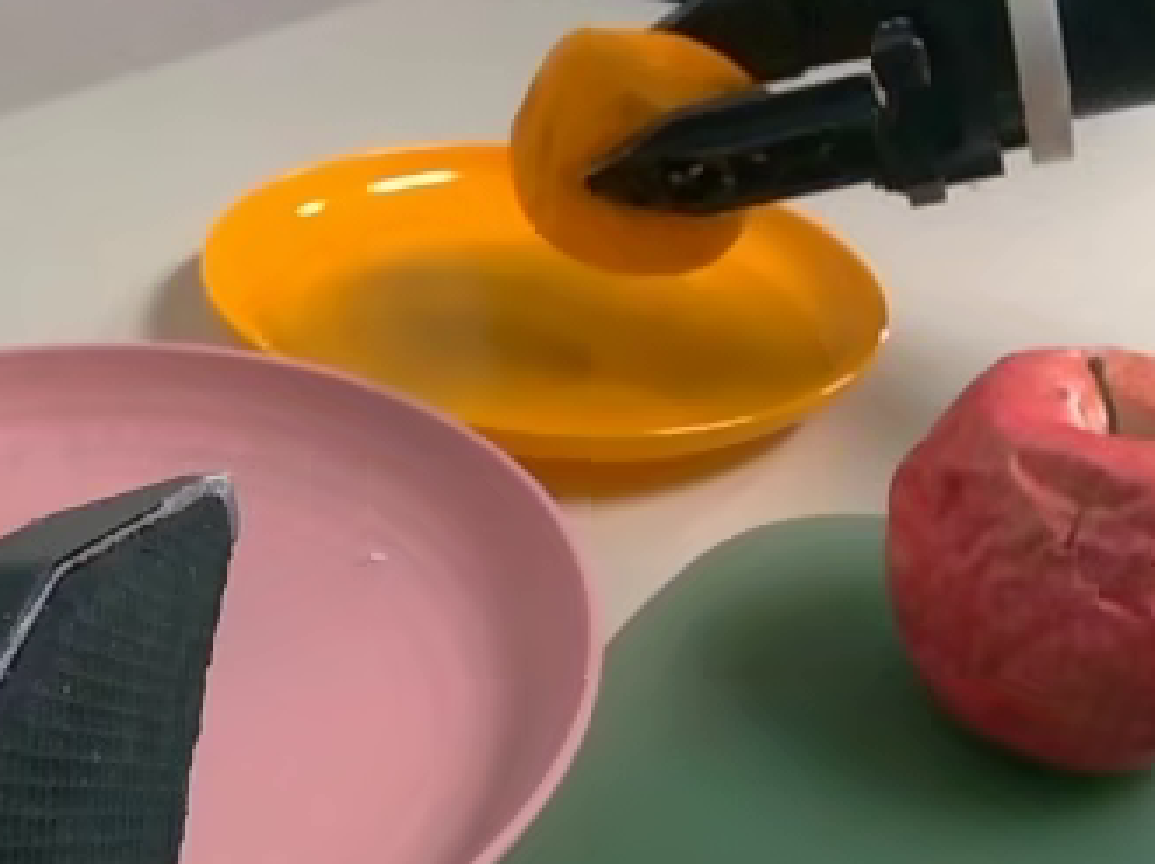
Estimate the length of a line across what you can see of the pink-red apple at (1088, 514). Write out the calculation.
Physical span ≈ 7.5 cm
Edges: (1027, 754), (1130, 354)
Span in pixels = √((1130 − 1027)² + (754 − 354)²) = 413 px
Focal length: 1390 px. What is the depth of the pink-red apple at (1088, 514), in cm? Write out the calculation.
Depth = focal length × physical span ÷ span in pixels = 1390 × 7.5 ÷ 413 = 25.2 cm
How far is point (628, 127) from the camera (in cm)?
34.7
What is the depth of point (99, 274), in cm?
41.0
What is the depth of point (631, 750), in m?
0.253
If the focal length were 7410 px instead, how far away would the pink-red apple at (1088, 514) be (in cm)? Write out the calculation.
Depth = focal length × physical span ÷ span in pixels = 7410 × 7.5 ÷ 413 = 134.6 cm
